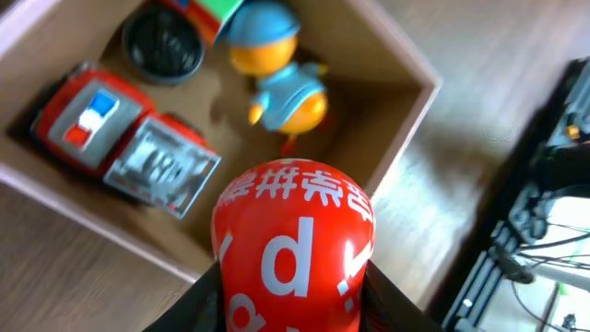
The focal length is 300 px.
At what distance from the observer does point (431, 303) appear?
347mm

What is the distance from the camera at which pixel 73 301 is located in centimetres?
20.9

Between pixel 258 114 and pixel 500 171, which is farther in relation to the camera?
pixel 500 171

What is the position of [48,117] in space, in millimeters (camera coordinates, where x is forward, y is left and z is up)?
(162, 135, 27)

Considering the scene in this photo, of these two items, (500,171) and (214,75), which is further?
(500,171)

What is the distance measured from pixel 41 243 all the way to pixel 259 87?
0.187 m

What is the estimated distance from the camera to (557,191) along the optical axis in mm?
382

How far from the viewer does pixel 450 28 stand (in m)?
0.346

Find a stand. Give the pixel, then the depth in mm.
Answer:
(544, 230), 383 mm

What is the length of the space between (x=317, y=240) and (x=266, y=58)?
170 mm

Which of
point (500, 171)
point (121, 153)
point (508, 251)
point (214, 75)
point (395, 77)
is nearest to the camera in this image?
point (121, 153)

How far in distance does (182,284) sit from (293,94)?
17.3 cm

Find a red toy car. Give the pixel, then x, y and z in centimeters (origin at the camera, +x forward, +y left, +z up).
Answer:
[121,137], at (15.8, 9.3, 1.5)

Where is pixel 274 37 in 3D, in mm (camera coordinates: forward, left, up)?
(203, 15, 88)

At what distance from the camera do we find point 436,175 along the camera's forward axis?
1.133 ft

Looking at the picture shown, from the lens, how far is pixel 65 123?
0.493ft

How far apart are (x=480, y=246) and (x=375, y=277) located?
1.162 feet

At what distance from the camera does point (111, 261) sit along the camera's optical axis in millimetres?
218

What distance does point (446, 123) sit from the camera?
34.8 cm
